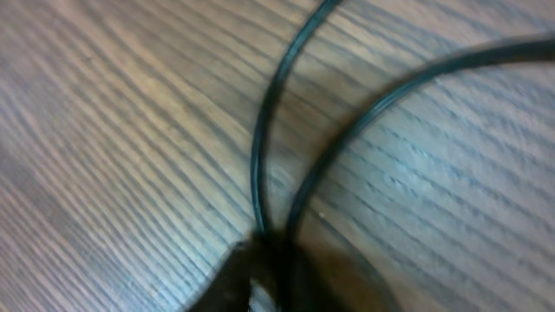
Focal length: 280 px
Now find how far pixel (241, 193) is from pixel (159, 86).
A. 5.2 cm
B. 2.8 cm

A

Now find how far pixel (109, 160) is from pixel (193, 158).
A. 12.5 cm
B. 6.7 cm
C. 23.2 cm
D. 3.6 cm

D

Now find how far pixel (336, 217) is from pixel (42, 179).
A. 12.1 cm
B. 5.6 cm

A

